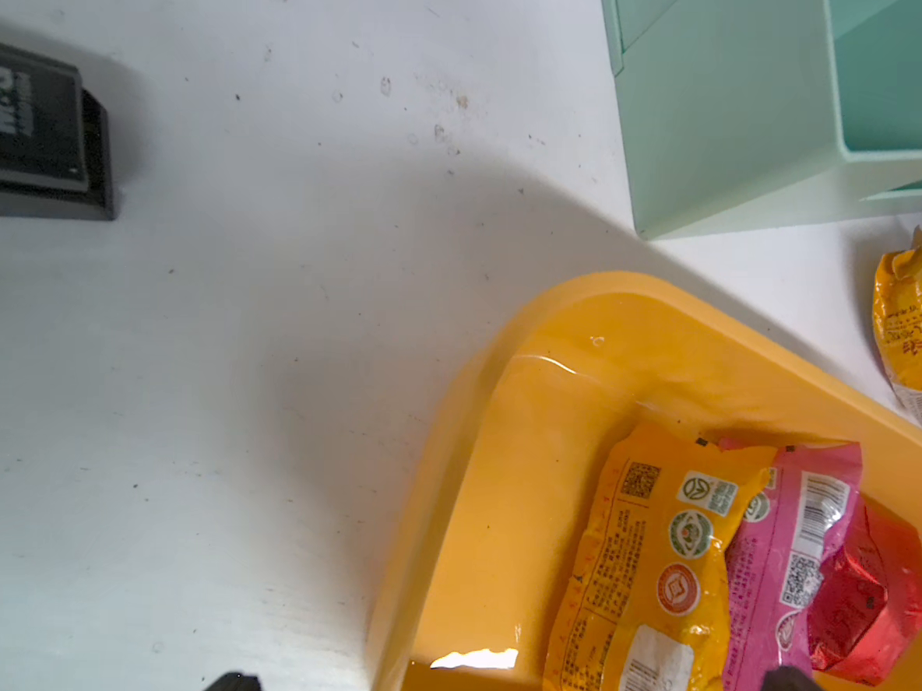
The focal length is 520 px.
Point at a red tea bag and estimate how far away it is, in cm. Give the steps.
Location: (868, 612)
Edges: (836, 675), (907, 524)
Apparent span = √((907 − 836)² + (675 − 524)²) = 167 px
True span ≈ 6.5 cm
Depth = focal length × true span ÷ apparent span = 520 × 6.5 ÷ 167 = 20.2 cm
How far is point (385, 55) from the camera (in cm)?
17.6
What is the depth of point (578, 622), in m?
0.19
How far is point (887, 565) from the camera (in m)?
0.21
